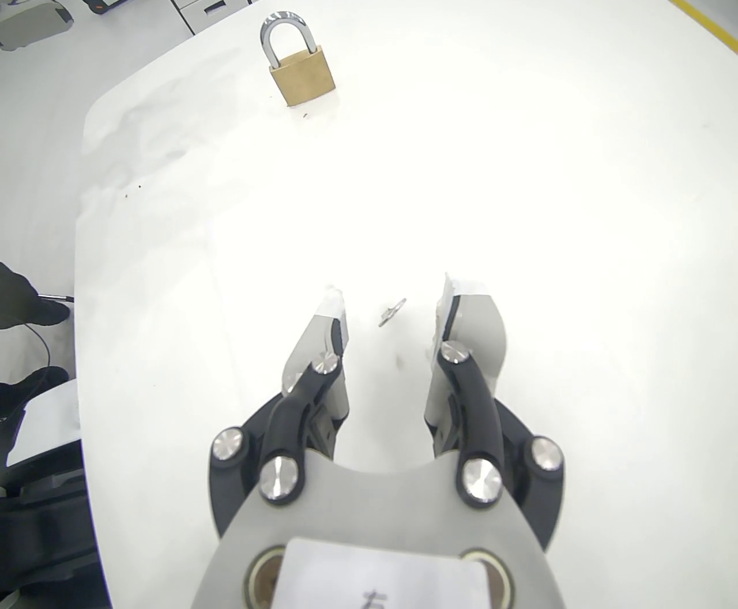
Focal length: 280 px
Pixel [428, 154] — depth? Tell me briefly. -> It's about 19.1 cm away.
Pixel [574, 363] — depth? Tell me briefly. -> About 13.6 cm from the camera.
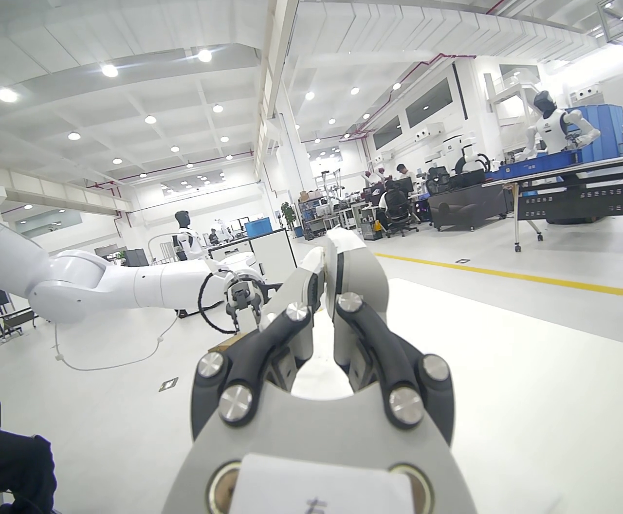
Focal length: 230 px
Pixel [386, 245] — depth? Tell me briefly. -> It's about 459.4 cm away.
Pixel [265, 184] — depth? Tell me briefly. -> About 734.6 cm from the camera.
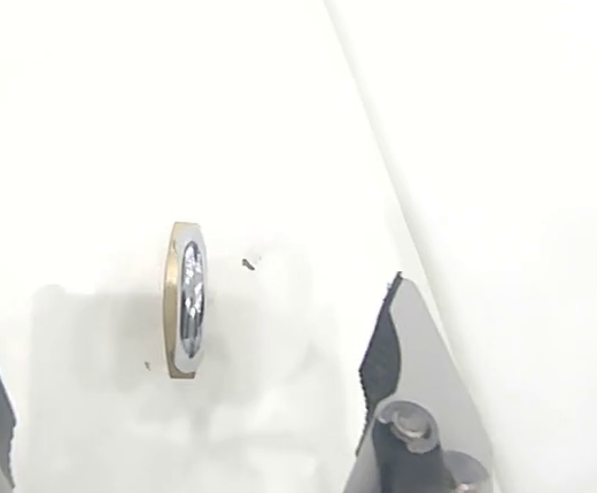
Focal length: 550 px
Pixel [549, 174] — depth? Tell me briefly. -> It's about 21.7 cm away.
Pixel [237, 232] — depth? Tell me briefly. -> About 19.0 cm from the camera.
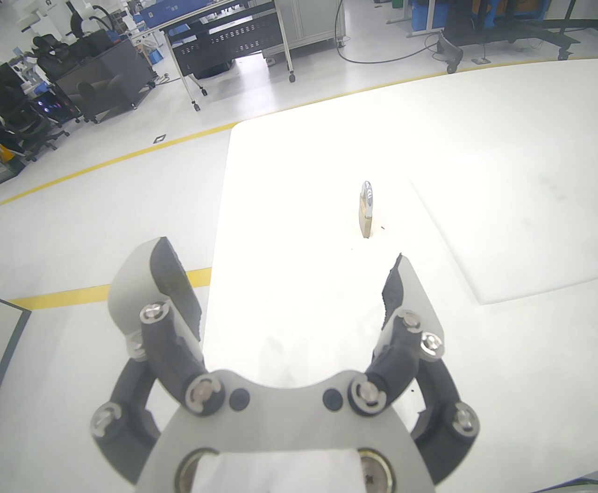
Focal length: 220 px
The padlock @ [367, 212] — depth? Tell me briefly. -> It's about 25.2 cm away.
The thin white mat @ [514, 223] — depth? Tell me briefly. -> About 23.5 cm from the camera.
